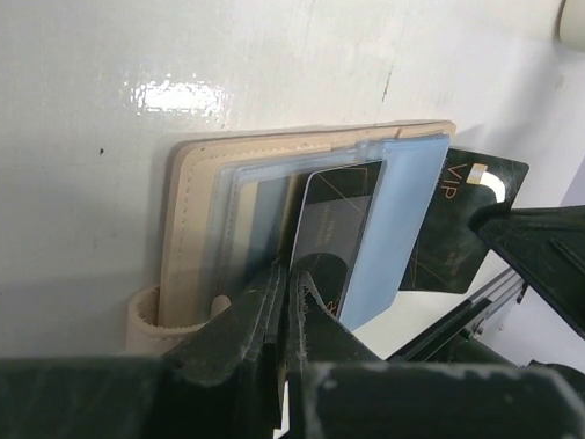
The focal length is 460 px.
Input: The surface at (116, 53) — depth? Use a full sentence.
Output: The surface at (116, 53) appears at a camera distance of 92 mm.
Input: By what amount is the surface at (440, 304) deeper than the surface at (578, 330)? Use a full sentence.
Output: The offset in depth of the surface at (440, 304) relative to the surface at (578, 330) is 146 mm.
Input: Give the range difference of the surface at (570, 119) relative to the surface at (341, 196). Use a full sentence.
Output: From the camera, the surface at (570, 119) is more distant than the surface at (341, 196) by 249 mm.
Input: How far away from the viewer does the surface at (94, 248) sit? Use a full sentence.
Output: The surface at (94, 248) sits 109 mm from the camera.
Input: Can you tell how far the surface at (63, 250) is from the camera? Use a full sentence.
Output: The depth of the surface at (63, 250) is 103 mm.
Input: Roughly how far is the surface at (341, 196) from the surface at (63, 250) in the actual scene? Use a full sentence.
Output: Between the surface at (341, 196) and the surface at (63, 250), the distance is 90 mm.
